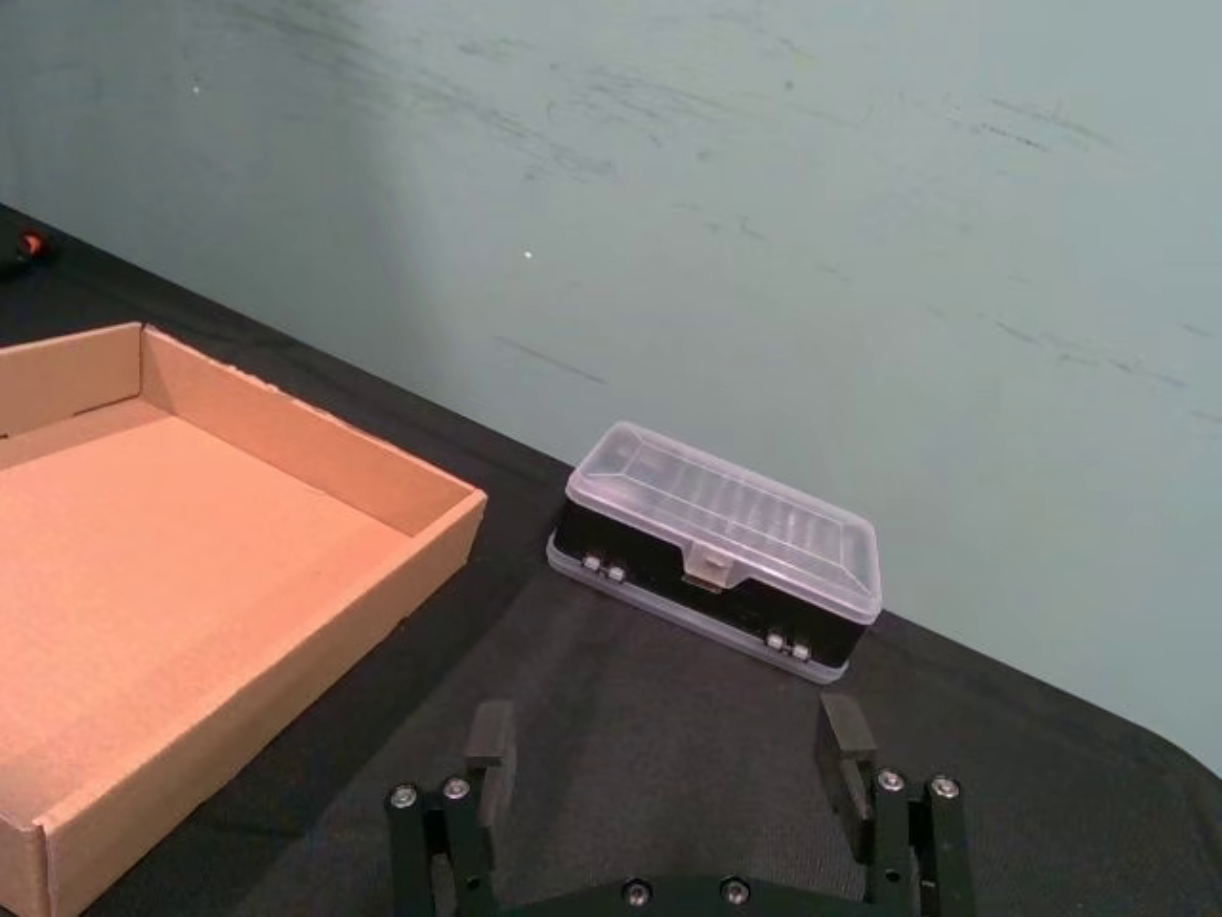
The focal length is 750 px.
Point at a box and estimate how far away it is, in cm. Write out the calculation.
Position in the image: (711, 545)
Edges: (568, 487), (876, 615)
Size in pixels = sqrt((876 - 568)^2 + (615 - 487)^2) = 334 px
Actual size ≈ 15.8 cm
Depth = focal length * actual size / size in pixels = 750 * 15.8 / 334 = 35.5 cm
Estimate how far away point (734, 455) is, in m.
0.723
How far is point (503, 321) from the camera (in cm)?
75.4
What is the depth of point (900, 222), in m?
0.604
